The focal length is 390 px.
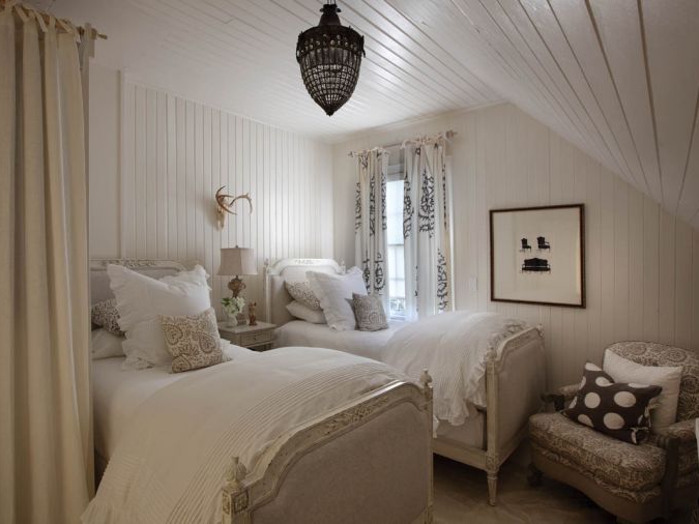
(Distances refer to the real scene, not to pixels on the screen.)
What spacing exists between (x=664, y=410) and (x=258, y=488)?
235 cm

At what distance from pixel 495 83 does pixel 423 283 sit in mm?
1986

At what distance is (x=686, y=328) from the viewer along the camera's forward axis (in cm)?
260

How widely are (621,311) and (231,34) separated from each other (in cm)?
320

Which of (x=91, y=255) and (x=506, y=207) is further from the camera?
(x=506, y=207)

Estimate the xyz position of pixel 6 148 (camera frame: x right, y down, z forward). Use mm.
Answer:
(-1265, -419, 1429)

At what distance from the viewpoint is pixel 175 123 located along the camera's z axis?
127 inches

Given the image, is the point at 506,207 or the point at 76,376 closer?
the point at 76,376

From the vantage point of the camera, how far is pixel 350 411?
138cm

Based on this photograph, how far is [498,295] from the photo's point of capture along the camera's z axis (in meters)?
3.37

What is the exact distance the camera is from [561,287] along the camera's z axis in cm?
306

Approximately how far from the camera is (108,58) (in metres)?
2.63

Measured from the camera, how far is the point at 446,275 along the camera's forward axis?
3611 mm

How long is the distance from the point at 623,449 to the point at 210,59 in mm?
3366

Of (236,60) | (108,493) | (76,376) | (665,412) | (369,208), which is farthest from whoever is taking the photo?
(369,208)

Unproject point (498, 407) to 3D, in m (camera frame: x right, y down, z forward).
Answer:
(0.88, 0.86, 2.32)

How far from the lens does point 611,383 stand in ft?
7.67

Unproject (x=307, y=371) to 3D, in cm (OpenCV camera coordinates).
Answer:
(-18, 46, 162)

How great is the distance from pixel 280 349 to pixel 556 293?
2.24 metres

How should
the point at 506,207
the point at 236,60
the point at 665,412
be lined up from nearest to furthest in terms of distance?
1. the point at 665,412
2. the point at 236,60
3. the point at 506,207

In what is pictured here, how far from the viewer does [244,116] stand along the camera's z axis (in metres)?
3.69

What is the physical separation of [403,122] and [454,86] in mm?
904

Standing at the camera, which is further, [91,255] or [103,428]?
[91,255]
